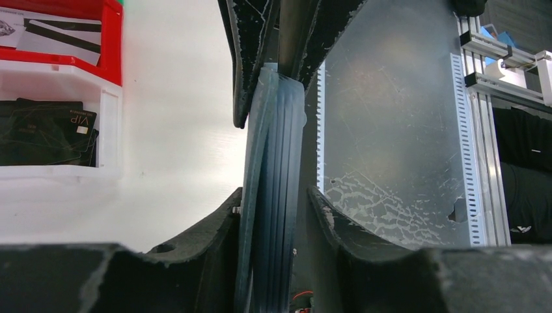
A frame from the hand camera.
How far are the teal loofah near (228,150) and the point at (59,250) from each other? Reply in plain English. This photo doesn't show any teal loofah.
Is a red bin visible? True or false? true
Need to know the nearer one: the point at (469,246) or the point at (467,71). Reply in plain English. Looks like the point at (469,246).
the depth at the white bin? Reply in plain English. That's 340 millimeters.
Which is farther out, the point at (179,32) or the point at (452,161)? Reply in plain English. The point at (452,161) is the farther one.
